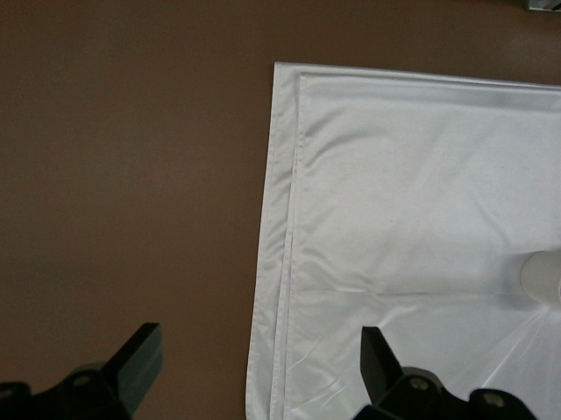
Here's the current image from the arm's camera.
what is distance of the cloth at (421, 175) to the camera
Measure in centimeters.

55.8 cm

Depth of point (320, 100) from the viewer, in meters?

0.550 m

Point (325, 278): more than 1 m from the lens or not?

no

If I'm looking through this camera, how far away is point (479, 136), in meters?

0.555 m

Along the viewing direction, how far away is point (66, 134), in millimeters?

552 mm

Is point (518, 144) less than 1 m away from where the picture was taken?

yes

